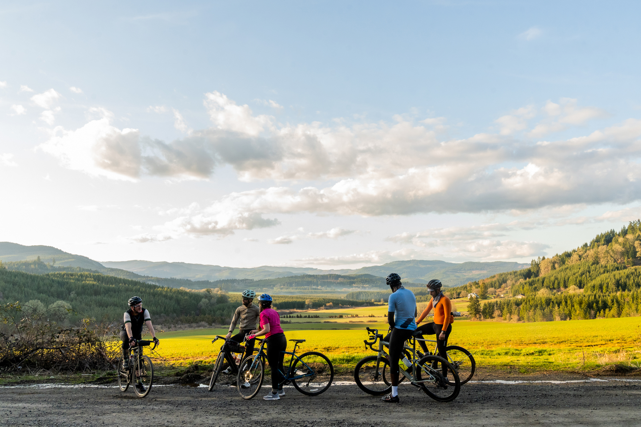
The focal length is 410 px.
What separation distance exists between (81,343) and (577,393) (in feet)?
54.8

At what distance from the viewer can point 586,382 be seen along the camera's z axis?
10.7 m

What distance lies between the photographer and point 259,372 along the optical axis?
9.54m

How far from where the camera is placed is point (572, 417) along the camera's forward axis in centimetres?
735

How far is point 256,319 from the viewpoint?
35.9ft

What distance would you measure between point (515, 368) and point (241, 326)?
929 cm

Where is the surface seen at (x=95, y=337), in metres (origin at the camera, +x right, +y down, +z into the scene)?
(-9.03, 4.95, 16.36)

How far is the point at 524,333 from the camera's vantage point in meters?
47.9

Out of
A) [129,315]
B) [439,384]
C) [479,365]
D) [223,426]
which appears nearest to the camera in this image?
[223,426]

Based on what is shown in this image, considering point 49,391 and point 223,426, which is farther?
point 49,391

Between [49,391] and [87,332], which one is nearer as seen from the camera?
[49,391]

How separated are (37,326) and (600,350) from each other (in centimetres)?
2923

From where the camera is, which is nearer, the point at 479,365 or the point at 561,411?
the point at 561,411

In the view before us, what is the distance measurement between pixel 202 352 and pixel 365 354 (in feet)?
49.7

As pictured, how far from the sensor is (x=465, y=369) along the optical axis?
436 inches

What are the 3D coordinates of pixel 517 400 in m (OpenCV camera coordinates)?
(4.23, 4.02, 8.80)

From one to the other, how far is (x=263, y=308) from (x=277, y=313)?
607 millimetres

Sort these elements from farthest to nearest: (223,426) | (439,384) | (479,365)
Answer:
(479,365) > (439,384) > (223,426)

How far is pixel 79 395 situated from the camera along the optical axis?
10.7 meters

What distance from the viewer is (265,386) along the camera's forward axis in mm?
10961

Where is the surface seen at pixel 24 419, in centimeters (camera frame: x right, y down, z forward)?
(-583, 405, 805)

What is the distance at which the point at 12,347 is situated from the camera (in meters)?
15.7

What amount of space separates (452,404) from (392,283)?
8.93 ft
